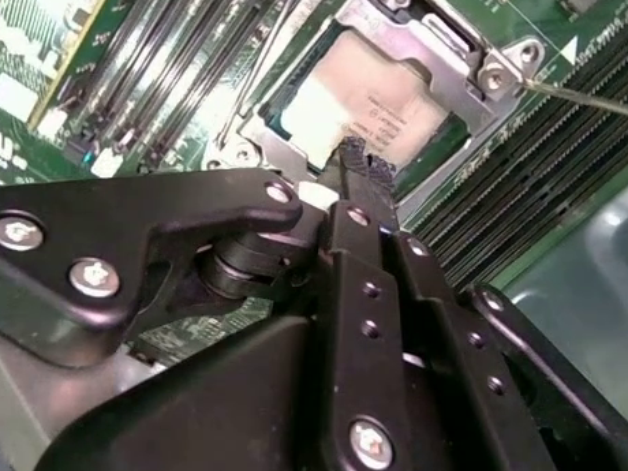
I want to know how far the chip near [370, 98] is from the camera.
167 millimetres
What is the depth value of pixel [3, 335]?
69 millimetres
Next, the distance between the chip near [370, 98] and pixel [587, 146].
76 millimetres
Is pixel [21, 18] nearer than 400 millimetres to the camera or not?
yes
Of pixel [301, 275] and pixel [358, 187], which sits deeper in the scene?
pixel [358, 187]
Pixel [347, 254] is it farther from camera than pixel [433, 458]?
yes
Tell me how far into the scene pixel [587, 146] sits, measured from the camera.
180 millimetres
